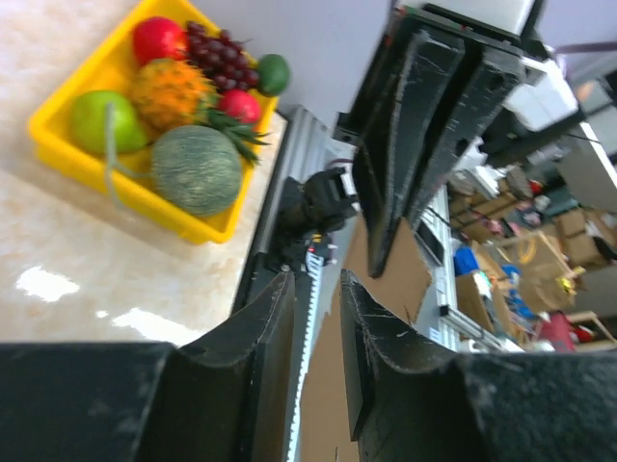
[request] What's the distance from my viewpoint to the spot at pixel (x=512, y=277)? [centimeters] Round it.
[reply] about 298 cm
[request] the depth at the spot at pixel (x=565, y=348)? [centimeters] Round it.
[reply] about 295 cm
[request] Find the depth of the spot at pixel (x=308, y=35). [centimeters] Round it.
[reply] about 70 cm
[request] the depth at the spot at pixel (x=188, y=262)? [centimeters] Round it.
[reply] about 51 cm
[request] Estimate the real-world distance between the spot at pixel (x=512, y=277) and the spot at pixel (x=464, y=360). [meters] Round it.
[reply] about 3.35 m
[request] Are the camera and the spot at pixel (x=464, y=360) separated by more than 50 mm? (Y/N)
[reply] N
